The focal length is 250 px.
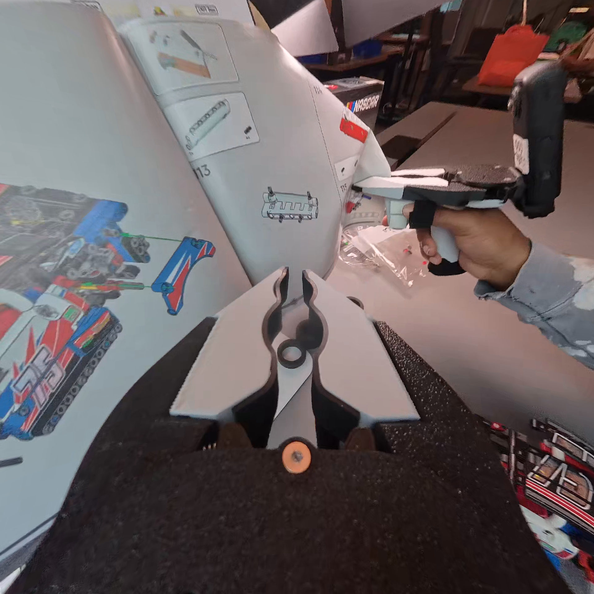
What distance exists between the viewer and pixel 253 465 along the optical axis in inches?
1.98

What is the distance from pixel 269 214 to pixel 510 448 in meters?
0.319

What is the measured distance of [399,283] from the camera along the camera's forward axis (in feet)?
1.577

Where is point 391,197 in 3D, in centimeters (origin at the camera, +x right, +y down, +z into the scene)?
(10.5, -11.1, 27.7)

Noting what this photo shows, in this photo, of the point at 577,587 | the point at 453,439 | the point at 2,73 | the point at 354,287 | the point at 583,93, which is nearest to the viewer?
the point at 453,439

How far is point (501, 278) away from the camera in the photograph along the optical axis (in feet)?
0.907

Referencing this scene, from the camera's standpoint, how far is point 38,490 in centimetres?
12.4

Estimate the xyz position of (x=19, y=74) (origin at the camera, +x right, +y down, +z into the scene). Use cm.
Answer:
(-11.1, -8.9, 9.9)

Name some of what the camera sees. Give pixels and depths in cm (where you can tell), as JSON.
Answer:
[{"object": "open instruction booklet", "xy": [96, 161], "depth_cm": 11.6}, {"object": "curved page", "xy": [273, 180], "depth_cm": 19.0}, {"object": "black tyre ring", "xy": [290, 353]}]

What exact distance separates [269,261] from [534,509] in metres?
0.321

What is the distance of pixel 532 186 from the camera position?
235mm

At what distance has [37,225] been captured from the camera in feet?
0.356

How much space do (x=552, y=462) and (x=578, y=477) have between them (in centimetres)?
2.1

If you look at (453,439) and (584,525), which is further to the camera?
(584,525)

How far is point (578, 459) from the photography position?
0.729ft

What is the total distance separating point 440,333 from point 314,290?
0.374 metres

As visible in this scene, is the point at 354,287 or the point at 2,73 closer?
the point at 2,73

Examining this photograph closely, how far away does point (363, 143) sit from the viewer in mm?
253
